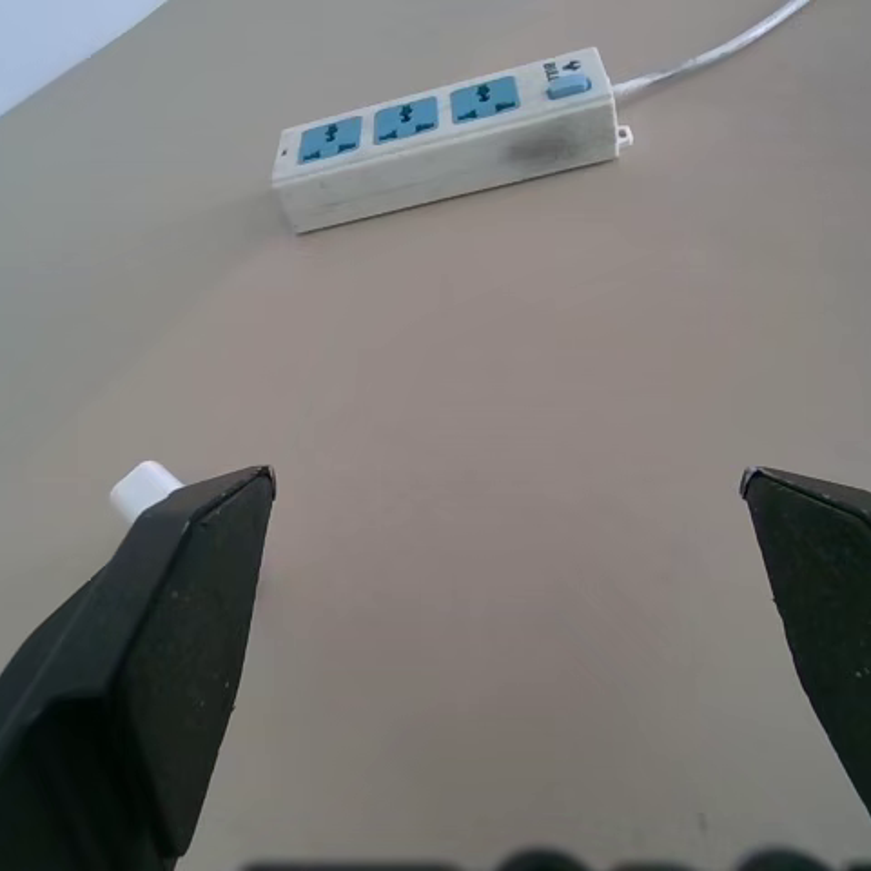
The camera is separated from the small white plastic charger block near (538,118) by 33cm.
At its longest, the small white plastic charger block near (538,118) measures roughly 16cm.
